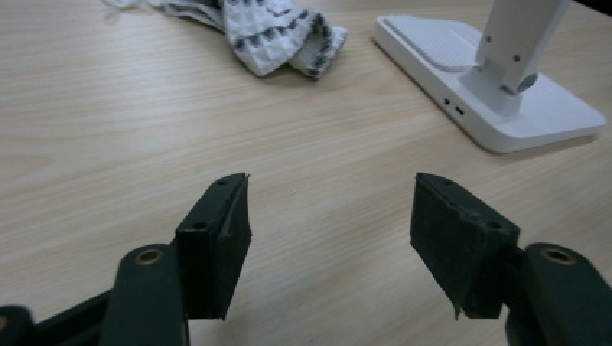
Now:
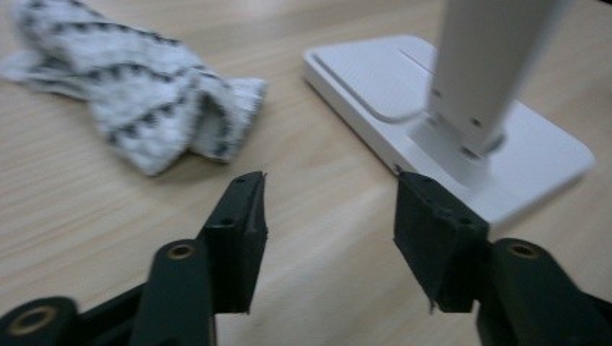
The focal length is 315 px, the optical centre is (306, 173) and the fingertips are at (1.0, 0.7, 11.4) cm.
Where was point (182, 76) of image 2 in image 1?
[287, 13]
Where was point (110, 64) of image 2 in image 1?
out of view
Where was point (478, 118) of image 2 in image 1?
[519, 54]
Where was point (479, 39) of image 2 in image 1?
out of view
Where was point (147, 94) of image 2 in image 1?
[266, 18]
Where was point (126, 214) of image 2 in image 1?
[243, 97]
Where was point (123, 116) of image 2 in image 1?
[249, 30]
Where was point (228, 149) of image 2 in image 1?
[325, 63]
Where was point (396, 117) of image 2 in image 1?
[449, 67]
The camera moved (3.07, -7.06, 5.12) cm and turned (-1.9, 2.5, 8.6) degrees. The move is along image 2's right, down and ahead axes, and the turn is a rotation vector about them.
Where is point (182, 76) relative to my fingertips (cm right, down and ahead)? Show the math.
Match in image 1: (287, 13)
Lens distortion: small
With the camera's turn undone = (287, 13) rotated by (1.9, -2.5, -8.6) degrees = (248, 5)
Parallax in y = 5 - 76 = -71 px
Pixels from centre = 5 - 173 = -168 px
Depth = (focal length × move down - pixels from centre × move ahead) / parallax = (315 × (-7.06) - (-168) × 5.12) / (-71) = (-2223.9 - (-860.16)) / (-71) = -1363.74 / (-71) = 19.2 cm
Right of the camera = (x - centre x) × depth / focal length = (182 - 306) × 19.2 / 315 = -7.6 cm
Down from the camera = (y - centre y) × depth / focal length = (76 - 173) × 19.2 / 315 = -5.9 cm
Offset = (right, down, depth) - fingertips = (-7.6, -5.9, 19.2) - (1.0, 0.7, 11.4) = (-8.6, -6.6, 7.8) cm
Would the fingertips close on that exact spot? no
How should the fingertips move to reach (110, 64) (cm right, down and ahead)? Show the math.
Match in image 1: out of view, so can't triangulate
Estimated depth ≈ 18.4 cm
Right of the camera ≈ -11.6 cm
Down from the camera ≈ -6.5 cm
Offset = (right, down, depth) - fingertips = (-11.6, -6.5, 18.4) - (1.0, 0.7, 11.4) = (-12.6, -7.2, 7.0) cm
Would the fingertips close on that exact spot? no
